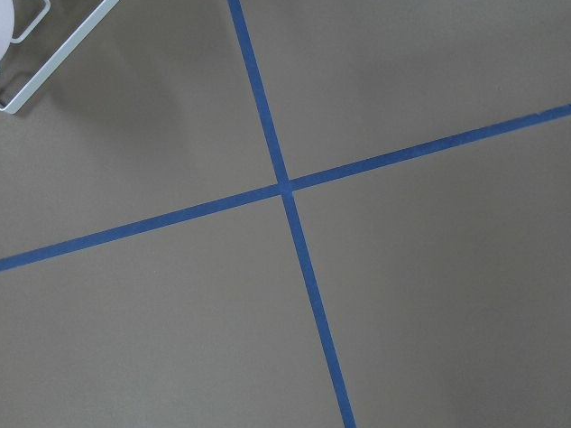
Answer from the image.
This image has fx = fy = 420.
Q: Compute the depth of the point at (4, 111) in camera coordinates. [centimeters] Just the number.
A: 35.4
Q: how far away is the point at (54, 136) from the point at (289, 147)
[centimeters] Just the number.
A: 20.0
Q: I want to know how far the point at (376, 356) is from the point at (279, 293). [centimeters] Just the number.
A: 10.4
